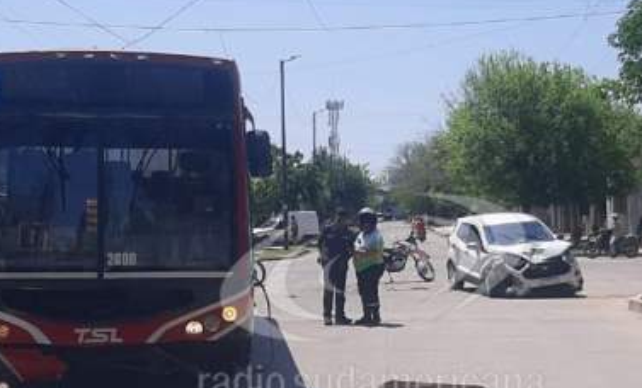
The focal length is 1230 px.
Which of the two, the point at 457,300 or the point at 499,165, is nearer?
the point at 457,300

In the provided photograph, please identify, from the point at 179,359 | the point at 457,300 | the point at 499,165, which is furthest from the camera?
the point at 499,165

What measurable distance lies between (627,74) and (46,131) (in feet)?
59.8

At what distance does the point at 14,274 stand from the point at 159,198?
1.42 meters

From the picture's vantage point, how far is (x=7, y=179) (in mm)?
10707

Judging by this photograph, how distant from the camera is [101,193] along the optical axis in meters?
10.8

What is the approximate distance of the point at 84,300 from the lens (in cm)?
1054

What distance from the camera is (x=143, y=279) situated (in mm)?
10627

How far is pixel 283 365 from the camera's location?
14107 millimetres

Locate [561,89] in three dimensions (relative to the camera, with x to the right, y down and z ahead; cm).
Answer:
(1030, -449, 5287)

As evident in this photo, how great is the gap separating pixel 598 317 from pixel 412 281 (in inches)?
450

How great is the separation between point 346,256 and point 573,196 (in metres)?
35.7

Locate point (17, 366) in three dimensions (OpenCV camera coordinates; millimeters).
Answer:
(-2615, 1490, 10518)

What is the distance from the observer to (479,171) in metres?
52.9

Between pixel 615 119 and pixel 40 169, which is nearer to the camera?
pixel 40 169

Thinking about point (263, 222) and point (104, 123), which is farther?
point (263, 222)

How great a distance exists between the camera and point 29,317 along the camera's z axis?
10477mm

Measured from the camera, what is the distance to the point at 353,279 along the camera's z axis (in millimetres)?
30206

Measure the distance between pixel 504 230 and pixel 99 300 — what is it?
15.8 meters

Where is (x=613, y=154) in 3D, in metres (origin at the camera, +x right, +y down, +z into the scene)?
(12.71, -1.73, 53.43)

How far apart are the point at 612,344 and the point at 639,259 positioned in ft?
87.2

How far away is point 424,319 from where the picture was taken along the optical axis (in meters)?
19.7

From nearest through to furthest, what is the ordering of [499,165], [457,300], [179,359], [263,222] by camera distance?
[179,359], [457,300], [499,165], [263,222]
